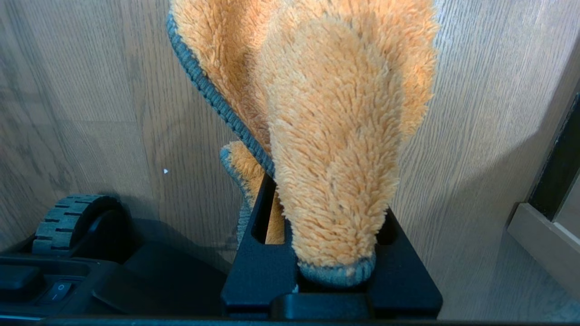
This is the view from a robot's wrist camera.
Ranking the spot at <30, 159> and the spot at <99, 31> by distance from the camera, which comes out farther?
spot at <30, 159>
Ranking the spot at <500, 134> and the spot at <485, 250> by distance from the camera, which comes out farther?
spot at <485, 250>
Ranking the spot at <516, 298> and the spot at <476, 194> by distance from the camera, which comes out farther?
spot at <516, 298>
